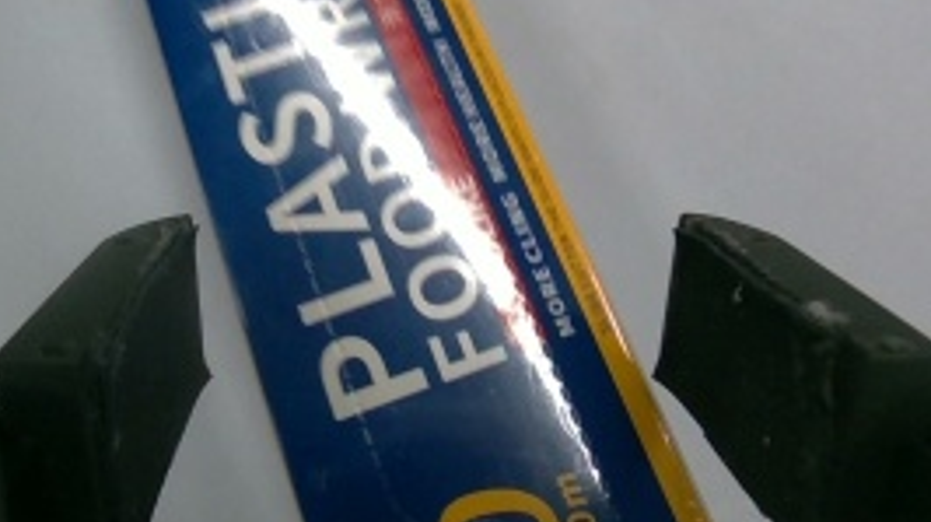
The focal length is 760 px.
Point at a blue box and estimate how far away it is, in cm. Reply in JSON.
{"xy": [404, 313], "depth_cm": 10.6}
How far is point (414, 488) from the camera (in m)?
0.099
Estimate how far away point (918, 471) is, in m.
0.068
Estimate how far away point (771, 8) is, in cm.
17.7
